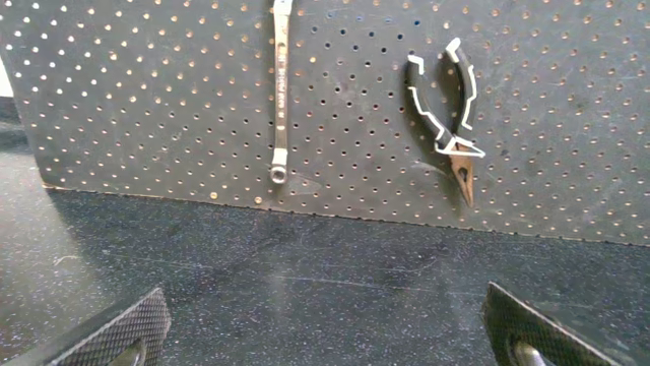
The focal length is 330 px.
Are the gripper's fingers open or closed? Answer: Open
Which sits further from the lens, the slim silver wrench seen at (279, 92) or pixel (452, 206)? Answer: Pixel (452, 206)
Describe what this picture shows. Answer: A wrench and a pair of pliers with dark handles hang on a dark pegboard above a speckled black surface, with two gripper fingers in the foreground.
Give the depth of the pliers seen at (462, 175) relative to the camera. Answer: 33.3cm
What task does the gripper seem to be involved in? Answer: It seems to be picking up or putting away hand tools at a pegboard.
